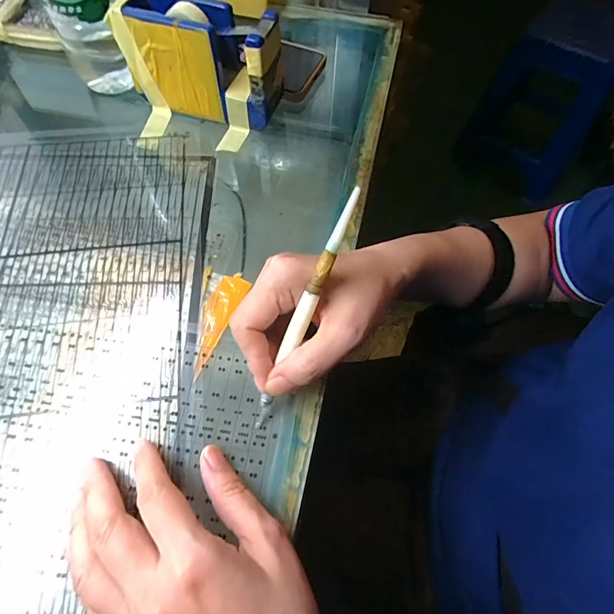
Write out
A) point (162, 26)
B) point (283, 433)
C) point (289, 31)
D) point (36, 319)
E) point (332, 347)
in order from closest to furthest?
point (332, 347) → point (283, 433) → point (36, 319) → point (162, 26) → point (289, 31)

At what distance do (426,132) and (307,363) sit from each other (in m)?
1.47

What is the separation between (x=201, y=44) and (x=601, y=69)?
51.30 inches

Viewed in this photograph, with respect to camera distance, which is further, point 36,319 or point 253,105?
point 253,105

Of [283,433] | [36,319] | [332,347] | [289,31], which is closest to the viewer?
[332,347]

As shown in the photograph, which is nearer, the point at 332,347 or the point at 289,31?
the point at 332,347

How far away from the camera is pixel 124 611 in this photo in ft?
0.56

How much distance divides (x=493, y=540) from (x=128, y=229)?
420 mm

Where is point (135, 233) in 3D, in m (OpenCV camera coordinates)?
(-0.134, -0.058, 0.302)

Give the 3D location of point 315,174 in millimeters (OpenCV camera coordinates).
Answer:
(12, -198, 574)

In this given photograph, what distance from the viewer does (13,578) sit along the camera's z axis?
200mm

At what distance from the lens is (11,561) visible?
0.20m

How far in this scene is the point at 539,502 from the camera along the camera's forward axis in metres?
0.35

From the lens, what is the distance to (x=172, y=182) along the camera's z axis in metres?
0.33

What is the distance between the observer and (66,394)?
0.794 feet

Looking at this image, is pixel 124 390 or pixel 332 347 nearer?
pixel 332 347

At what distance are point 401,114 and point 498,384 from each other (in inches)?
50.72

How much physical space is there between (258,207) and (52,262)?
0.29 m

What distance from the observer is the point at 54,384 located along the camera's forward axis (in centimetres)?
24.5

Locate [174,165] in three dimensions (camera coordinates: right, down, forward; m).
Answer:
(-0.117, -0.125, 0.340)

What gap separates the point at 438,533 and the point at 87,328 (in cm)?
36.0

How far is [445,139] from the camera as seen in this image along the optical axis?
1.40m

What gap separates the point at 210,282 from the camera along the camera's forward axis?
0.28m
